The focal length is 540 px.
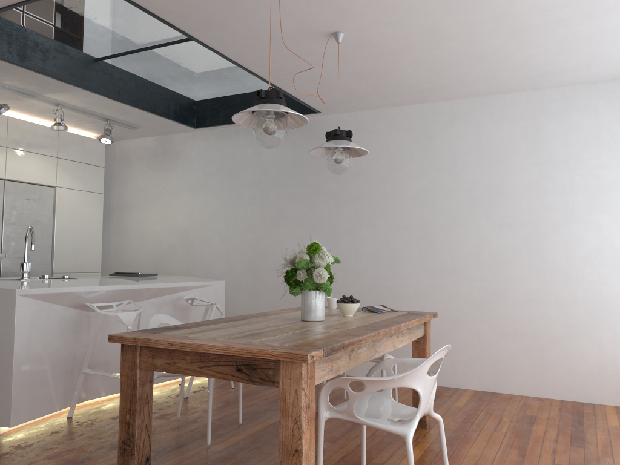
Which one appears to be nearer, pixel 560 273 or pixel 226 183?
pixel 560 273

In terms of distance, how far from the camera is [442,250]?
470 cm

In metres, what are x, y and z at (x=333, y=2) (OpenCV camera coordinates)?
(0.13, -1.29, 3.00)

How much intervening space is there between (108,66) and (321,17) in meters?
2.45

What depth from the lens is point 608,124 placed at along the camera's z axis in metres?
4.18

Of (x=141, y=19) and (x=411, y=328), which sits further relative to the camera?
(x=141, y=19)

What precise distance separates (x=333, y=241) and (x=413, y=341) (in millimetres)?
1853

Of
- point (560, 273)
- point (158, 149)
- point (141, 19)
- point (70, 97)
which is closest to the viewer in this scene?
point (141, 19)

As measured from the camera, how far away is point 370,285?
196 inches

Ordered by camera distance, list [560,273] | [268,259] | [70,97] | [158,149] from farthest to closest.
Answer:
[158,149], [268,259], [70,97], [560,273]

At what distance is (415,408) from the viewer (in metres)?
2.48

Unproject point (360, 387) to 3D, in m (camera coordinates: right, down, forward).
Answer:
(0.43, 1.32, 4.55)

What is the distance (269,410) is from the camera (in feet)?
12.6

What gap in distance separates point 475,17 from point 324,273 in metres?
1.76

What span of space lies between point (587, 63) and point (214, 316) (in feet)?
12.0

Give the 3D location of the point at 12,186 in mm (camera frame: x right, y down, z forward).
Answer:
(-2915, -454, 5260)

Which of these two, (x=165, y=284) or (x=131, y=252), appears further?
(x=131, y=252)

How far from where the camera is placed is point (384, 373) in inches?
142

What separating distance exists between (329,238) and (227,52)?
6.93 feet

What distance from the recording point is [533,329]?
14.2 feet

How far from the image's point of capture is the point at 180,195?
6.06 meters

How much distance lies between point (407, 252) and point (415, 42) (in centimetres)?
195

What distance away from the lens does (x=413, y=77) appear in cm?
420
